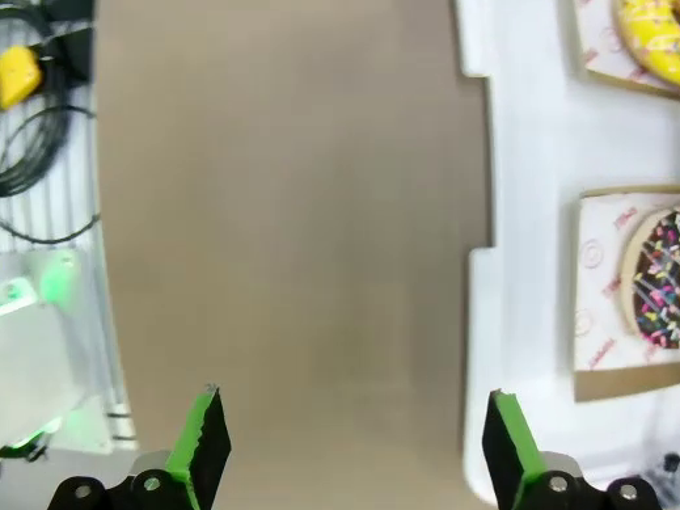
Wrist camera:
Q1. By how much does the camera's distance to the surface at <228, 341> exceed its distance to the surface at <208, 489>? Measure in centimeters. Answer in a sentence.
A1. The surface at <228, 341> sits deeper in the scene than the surface at <208, 489>, by 19.6 centimeters.

Q2. Next: the brown cardboard boat seen at <595, 388> or the surface at <93, 489>, which is closer to the camera? Answer in a sentence.
A2. The nearer to the camera, of the brown cardboard boat seen at <595, 388> and the surface at <93, 489>, is the surface at <93, 489>.

Q3. How far apart are the surface at <228, 341> and the brown cardboard boat seen at <595, 388> in real space, point to point? Measure in centimeters. Answer in a sentence.
A3. The surface at <228, 341> and the brown cardboard boat seen at <595, 388> are 24.9 centimeters apart.

Q4. Is the surface at <12, 190> nearer to the camera than the surface at <364, 106>, or the other way round? Answer in a sentence.
A4. When the surface at <364, 106> and the surface at <12, 190> are compared by distance to the camera, the closer is the surface at <364, 106>.

Q5. What is the distance between the camera and the surface at <32, 317>? Measure in centimeters. Answer in a sentence.
A5. The estimated depth of the surface at <32, 317> from the camera is 41.1 centimeters.

